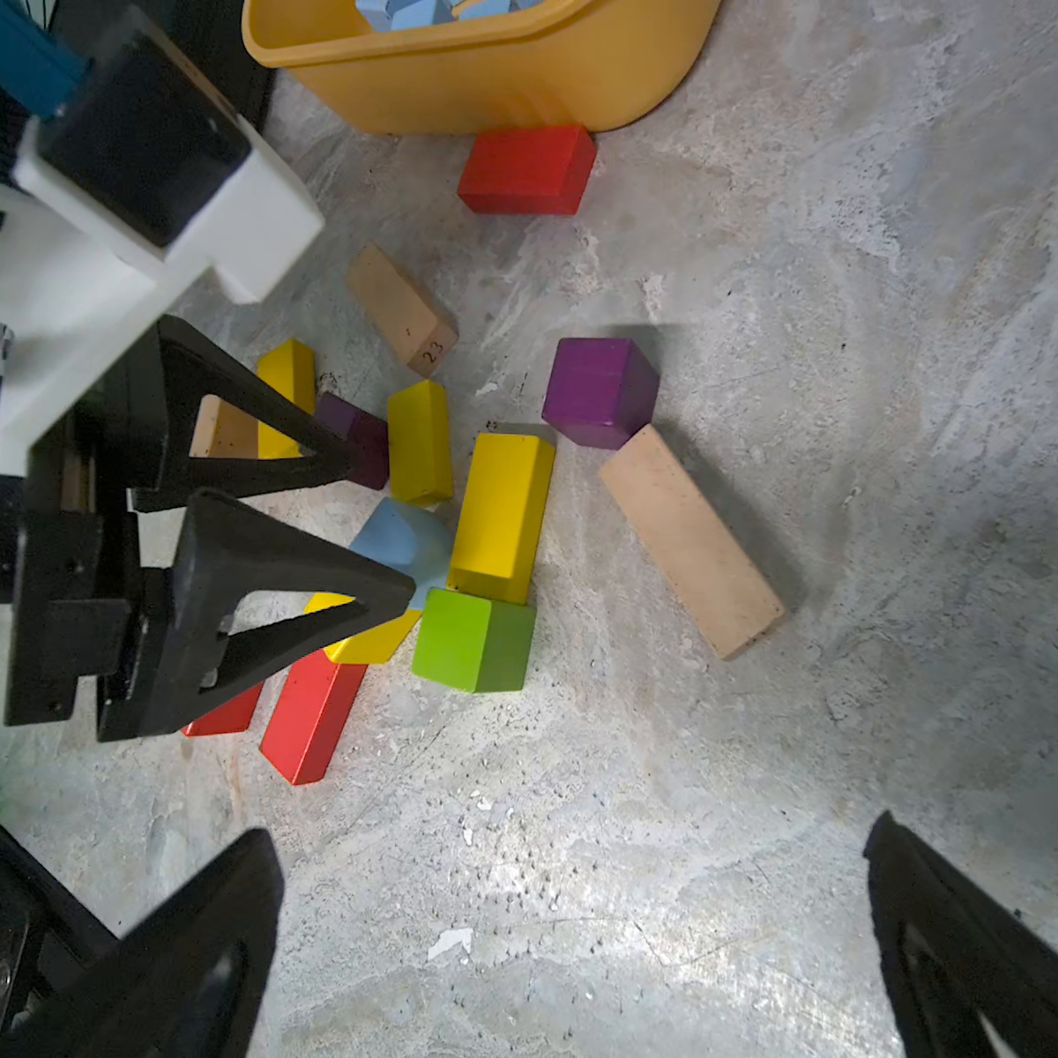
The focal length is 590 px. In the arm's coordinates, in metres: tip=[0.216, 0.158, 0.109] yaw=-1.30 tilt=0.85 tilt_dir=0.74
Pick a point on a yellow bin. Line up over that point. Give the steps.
Yellow bin: at (485, 81)
Going straight down, the gripper lands at: (719, 782)
Gap right in the picture ≈ -0.069 m
Gap up in the picture ≈ 0.249 m
Picture right, in the arm's axes = (cos(yaw), sin(yaw)) = (cos(-1.30), sin(-1.30)) = (0.267, -0.964)
Picture up, in the arm's axes = (-sin(yaw), cos(yaw)) = (0.964, 0.267)
Move = gap right × picture right + gap up × picture up = -0.069 × (0.267, -0.964) + 0.249 × (0.964, 0.267) = (0.222, 0.133) m
New position = tip + move = (0.216, 0.158) + (0.222, 0.133) = (0.438, 0.291) m
Distance to move = √(0.222² + 0.133²) = 0.259 m
Lined up already (within 0.02 m)? 0.259 ≥ 0.02, so no
